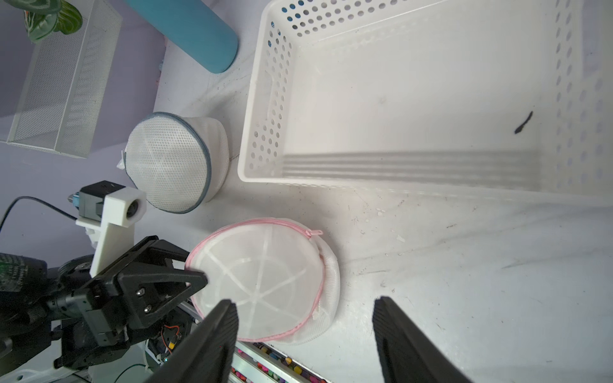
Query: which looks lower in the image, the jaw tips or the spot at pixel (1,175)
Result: The jaw tips
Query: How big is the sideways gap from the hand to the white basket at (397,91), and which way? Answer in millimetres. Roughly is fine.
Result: 123 millimetres to the right
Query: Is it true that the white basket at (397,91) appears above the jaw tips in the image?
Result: Yes
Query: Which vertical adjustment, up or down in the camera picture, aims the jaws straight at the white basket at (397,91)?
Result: Up
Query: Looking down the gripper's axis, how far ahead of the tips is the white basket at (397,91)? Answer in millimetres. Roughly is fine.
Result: 249 millimetres
